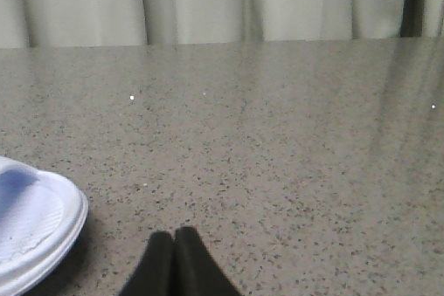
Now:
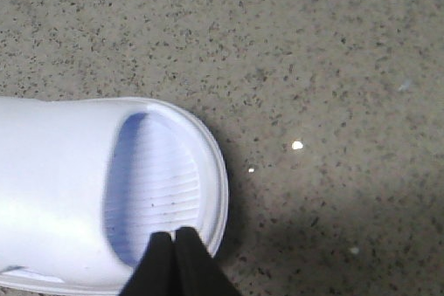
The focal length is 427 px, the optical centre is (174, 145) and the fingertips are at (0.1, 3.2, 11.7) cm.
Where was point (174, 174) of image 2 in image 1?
[41, 216]
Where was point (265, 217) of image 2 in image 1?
[108, 270]
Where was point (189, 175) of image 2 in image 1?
[53, 216]
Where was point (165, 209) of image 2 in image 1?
[21, 240]
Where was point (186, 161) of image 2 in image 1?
[56, 207]
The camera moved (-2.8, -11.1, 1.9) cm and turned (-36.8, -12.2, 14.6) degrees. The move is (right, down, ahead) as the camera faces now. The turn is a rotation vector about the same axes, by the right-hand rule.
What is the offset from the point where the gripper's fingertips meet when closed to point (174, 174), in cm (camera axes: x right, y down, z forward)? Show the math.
Match in image 1: (41, 216)
Lens distortion: small
Corrected for the turn = (41, 216) rotated by (36.8, 12.2, -14.6) degrees = (117, -48)
Parallax in y = -48 - 174 = -222 px
Pixels from centre = -48 - 145 = -193 px
Depth = (focal length · move down - pixels from centre · move ahead) / parallax = (427 · (-11.1) - (-193) · 1.9) / (-222) = (-4739.7 - (-366.7)) / (-222) = -4373 / (-222) = 19.7 cm
Right of the camera = (x - centre x) · depth / focal length = (174 - 174) · 19.7 / 427 = 0.0 cm
Down from the camera = (y - centre y) · depth / focal length = (174 - 145) · 19.7 / 427 = 1.3 cm
From the fingertips = (right, down, depth) - fingertips = (0.0, 1.3, 19.7) - (0.1, 3.2, 11.7) = (-0.1, -1.9, 8.0) cm
Would closing now pinch that exact spot? no
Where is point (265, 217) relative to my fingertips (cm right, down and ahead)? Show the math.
Match in image 1: (108, 270)
Lens distortion: small
Corrected for the turn = (108, 270) rotated by (36.8, 12.2, -14.6) degrees = (199, -12)
Parallax in y = -12 - 217 = -229 px
Pixels from centre = -12 - 145 = -157 px
Depth = (focal length · move down - pixels from centre · move ahead) / parallax = (427 · (-11.1) - (-157) · 1.9) / (-229) = (-4739.7 - (-298.3)) / (-229) = -4441.4 / (-229) = 19.4 cm
Right of the camera = (x - centre x) · depth / focal length = (265 - 174) · 19.4 / 427 = 4.1 cm
Down from the camera = (y - centre y) · depth / focal length = (217 - 145) · 19.4 / 427 = 3.3 cm
From the fingertips = (right, down, depth) - fingertips = (4.1, 3.3, 19.4) - (0.1, 3.2, 11.7) = (4.0, 0.1, 7.7) cm
Would closing now pinch that exact spot? no
